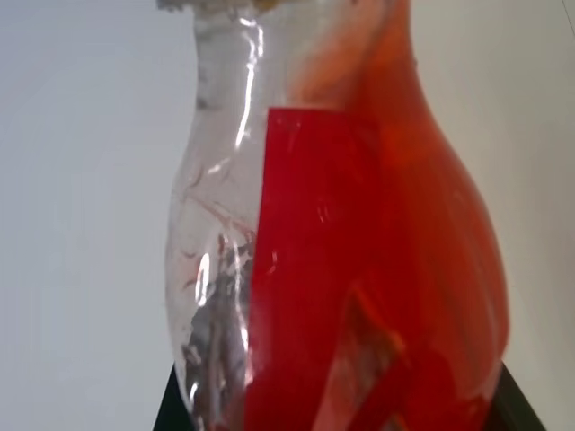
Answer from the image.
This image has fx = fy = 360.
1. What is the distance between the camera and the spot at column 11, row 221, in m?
0.314 m
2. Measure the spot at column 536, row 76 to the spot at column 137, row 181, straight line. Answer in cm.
32.4 cm
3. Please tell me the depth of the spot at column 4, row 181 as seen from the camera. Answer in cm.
31.6 cm
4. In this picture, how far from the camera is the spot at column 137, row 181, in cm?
33.0 cm
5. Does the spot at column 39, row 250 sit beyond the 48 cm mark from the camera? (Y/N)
N
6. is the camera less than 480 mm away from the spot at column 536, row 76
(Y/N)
Y
